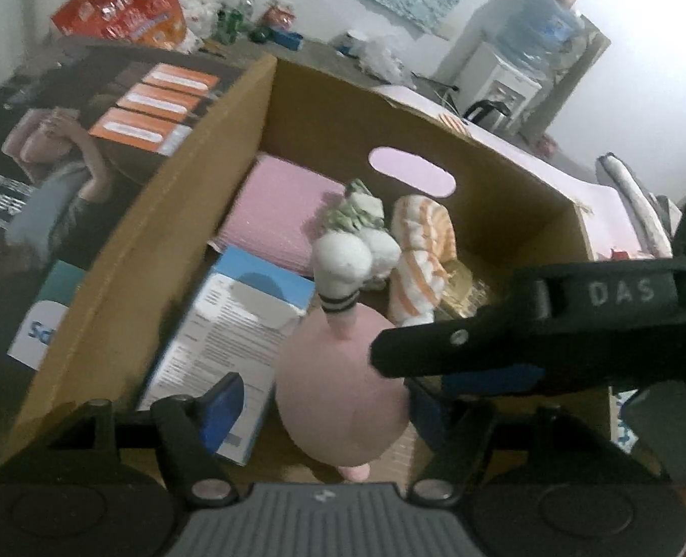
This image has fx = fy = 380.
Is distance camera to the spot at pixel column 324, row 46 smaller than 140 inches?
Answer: yes
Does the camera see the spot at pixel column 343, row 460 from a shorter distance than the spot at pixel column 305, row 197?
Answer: yes
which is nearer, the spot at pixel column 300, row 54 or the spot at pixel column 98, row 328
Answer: spot at pixel column 98, row 328
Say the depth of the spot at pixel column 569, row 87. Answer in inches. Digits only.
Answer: 56.3
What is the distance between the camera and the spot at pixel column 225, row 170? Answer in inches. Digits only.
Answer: 9.2
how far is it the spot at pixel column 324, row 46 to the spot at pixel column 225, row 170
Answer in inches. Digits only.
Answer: 63.4
